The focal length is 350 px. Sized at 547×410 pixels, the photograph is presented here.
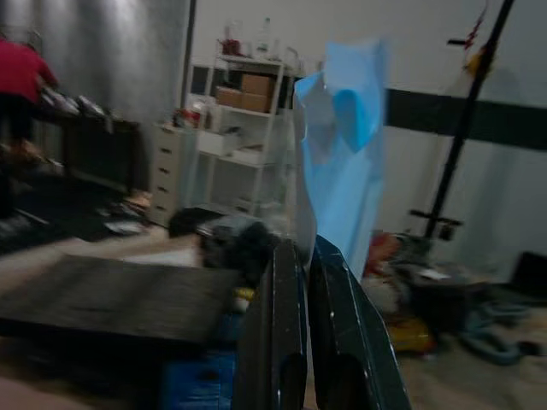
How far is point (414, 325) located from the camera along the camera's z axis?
44.8 centimetres

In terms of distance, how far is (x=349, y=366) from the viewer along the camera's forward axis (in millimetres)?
63

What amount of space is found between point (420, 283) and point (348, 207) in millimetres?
351

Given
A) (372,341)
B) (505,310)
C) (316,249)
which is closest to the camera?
(372,341)

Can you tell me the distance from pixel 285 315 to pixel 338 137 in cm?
7.3

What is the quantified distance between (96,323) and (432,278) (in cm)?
38.6

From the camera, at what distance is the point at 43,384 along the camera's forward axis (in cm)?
28.7

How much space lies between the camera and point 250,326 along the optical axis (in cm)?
7.2

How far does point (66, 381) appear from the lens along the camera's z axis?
29.2cm

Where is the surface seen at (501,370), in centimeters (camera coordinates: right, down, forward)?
(29.8, 22.0, 45.8)

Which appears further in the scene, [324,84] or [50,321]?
[50,321]

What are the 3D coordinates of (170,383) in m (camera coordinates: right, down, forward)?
(-0.088, 0.148, 0.286)

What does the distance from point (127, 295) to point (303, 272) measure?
0.334m

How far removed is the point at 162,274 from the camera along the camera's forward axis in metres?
0.423

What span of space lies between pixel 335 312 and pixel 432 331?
0.449m

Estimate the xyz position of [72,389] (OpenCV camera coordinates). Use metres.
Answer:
(-0.169, 0.153, 0.285)

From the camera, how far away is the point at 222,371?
296 mm

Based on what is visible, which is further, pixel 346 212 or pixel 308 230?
pixel 346 212

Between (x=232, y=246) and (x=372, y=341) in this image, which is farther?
(x=232, y=246)

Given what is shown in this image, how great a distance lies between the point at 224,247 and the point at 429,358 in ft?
1.043

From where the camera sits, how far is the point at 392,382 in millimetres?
61

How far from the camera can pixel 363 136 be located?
0.441 feet

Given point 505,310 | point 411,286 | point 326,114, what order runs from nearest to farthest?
1. point 326,114
2. point 411,286
3. point 505,310
